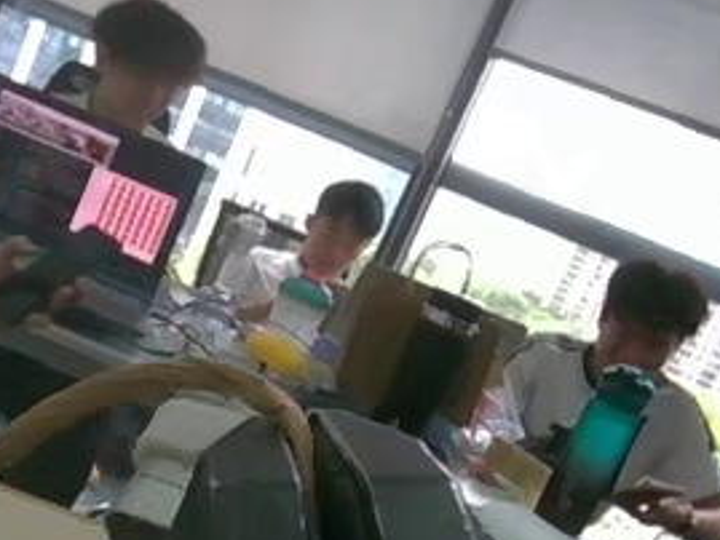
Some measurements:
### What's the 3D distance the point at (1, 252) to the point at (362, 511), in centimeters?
~114.9 cm.

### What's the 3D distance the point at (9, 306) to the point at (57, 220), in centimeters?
~35.0 cm.

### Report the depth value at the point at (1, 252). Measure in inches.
~45.3 in.

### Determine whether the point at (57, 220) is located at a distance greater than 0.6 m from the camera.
Yes.

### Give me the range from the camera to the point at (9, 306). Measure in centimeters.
~113.3 cm.

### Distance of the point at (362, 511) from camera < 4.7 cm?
No.

